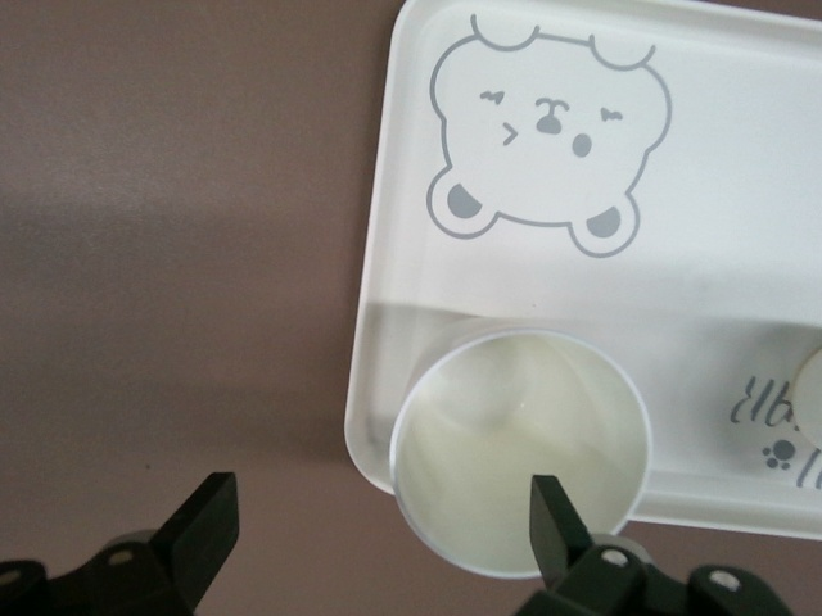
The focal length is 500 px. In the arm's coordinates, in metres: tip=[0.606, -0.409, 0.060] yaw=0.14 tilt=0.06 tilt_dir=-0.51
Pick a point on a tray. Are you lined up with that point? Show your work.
Tray: at (597, 167)
Spot straight below the gripper: (386, 435)
Error right in the image ≈ 0.094 m
Error up in the image ≈ 0.116 m
Image right, in the arm's axes = (cos(yaw), sin(yaw)) = (cos(0.14), sin(0.14)) = (0.990, 0.140)
Image up, in the arm's axes = (-sin(yaw), cos(yaw)) = (-0.140, 0.990)
Move = error right × image right + error up × image up = 0.094 × (0.990, 0.140) + 0.116 × (-0.140, 0.990) = (0.077, 0.128) m
New position = tip + move = (0.606, -0.409) + (0.077, 0.128) = (0.683, -0.281) m
Distance to move = √(0.077² + 0.128²) = 0.149 m
Lined up (within 0.02 m)? 0.149 ≥ 0.02, so no
